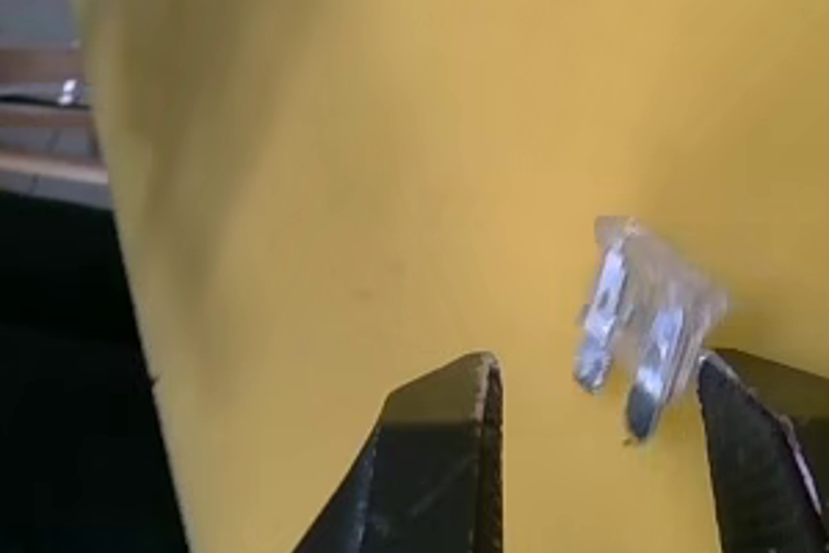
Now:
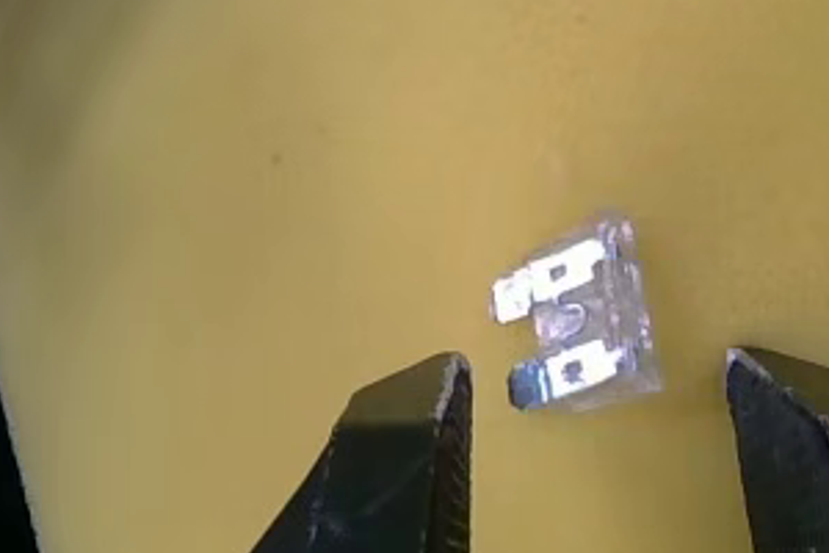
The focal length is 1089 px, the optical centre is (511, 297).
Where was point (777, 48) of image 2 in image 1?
[794, 181]
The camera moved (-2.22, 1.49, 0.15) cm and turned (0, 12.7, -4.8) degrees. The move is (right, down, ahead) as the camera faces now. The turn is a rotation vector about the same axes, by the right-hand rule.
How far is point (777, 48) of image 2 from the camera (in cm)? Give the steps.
Same point in image 1: (794, 181)
Lens distortion: small
With the camera's turn undone = (794, 181) rotated by (0, -12.7, 4.8) degrees = (555, 198)
Disparity in x = 555 - 777 = -222 px
Pixels from centre = 555 - 511 = 44 px
Depth = (focal length * move right - pixels from centre * move ahead) / disparity = (1089 * (-2.22) - 44 * 0.15) / (-222) = (-2417.58 - 6.6) / (-222) = -2424.18 / (-222) = 10.9 cm
